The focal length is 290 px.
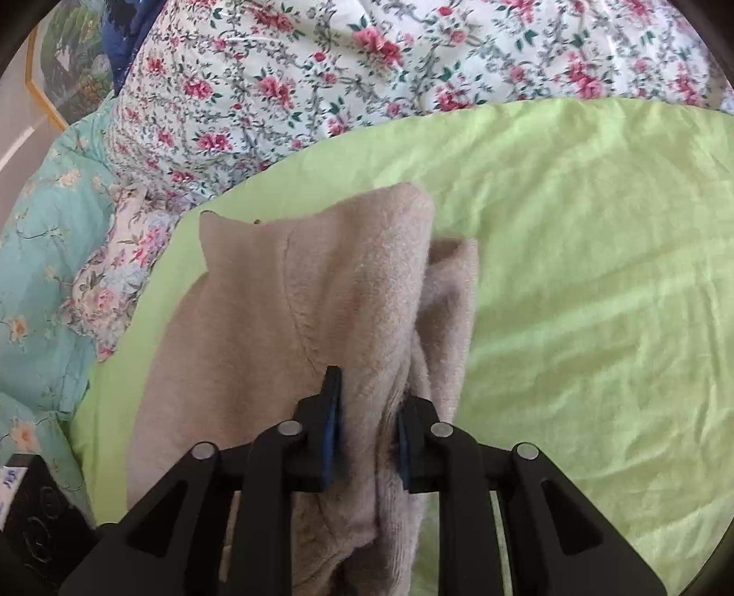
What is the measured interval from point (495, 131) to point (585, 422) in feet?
0.72

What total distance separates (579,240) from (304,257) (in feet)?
0.50

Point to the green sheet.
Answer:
[575,275]

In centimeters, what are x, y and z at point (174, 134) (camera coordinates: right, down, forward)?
(-30.7, -26.5, 32.5)

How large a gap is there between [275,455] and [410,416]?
1.71 inches

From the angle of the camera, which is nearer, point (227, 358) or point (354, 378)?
point (354, 378)

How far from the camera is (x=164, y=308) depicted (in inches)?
14.73

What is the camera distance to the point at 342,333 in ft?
0.39

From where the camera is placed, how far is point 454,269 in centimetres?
14.1

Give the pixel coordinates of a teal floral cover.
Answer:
(37,275)

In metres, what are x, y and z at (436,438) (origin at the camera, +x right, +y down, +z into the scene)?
(0.020, 0.039, 0.071)

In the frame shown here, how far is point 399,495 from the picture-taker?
81mm

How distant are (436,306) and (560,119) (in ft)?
0.65

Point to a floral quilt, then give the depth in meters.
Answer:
[366,66], 0.218 meters

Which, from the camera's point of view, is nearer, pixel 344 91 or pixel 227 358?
pixel 227 358

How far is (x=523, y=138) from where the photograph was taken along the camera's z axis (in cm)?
17.3

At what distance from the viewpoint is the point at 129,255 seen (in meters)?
0.48

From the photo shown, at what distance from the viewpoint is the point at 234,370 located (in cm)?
13.7

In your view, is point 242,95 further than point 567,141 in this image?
Yes

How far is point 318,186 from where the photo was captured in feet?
0.90
